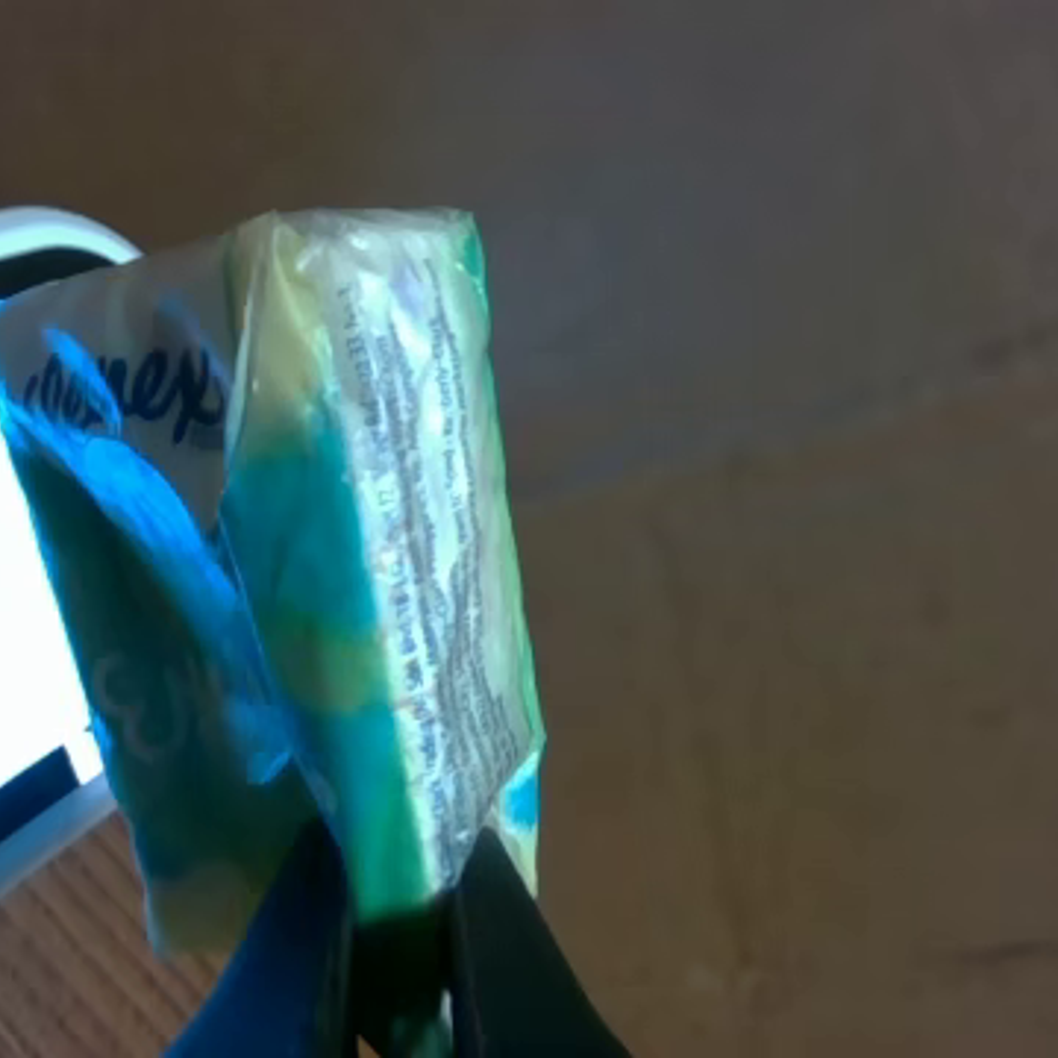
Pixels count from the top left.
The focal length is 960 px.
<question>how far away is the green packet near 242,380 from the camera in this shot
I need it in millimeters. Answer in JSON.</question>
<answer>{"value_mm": 70}</answer>
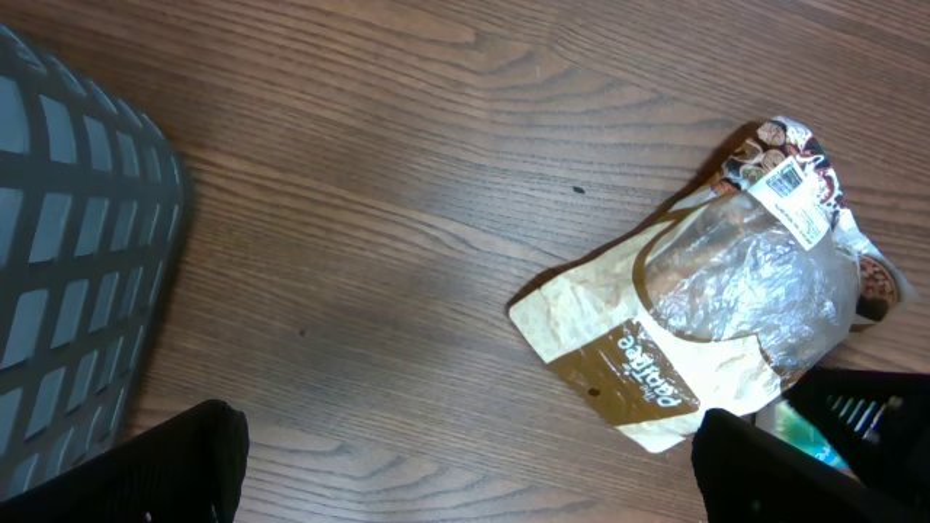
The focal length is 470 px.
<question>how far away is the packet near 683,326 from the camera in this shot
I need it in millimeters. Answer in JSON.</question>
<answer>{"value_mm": 280}</answer>
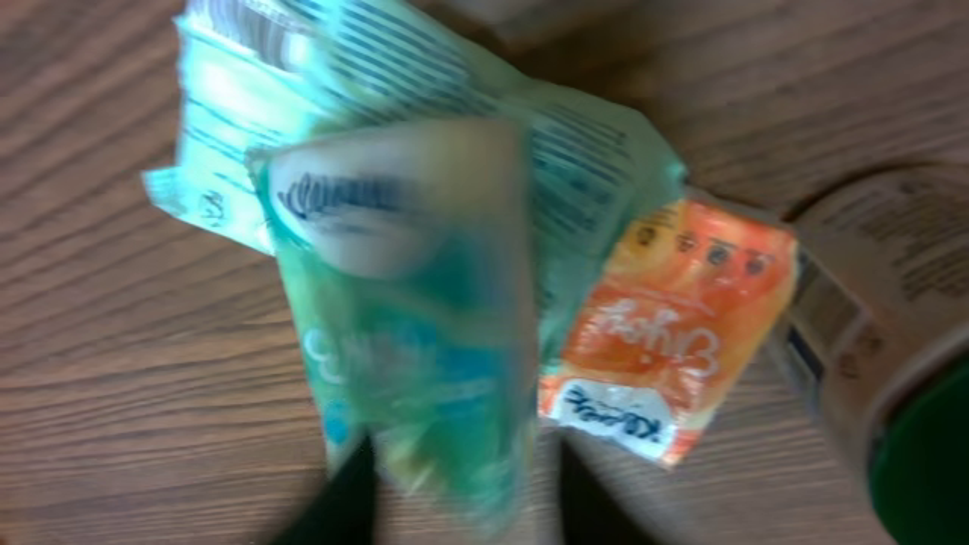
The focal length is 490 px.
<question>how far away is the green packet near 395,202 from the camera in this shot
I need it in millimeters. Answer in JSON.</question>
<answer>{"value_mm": 82}</answer>
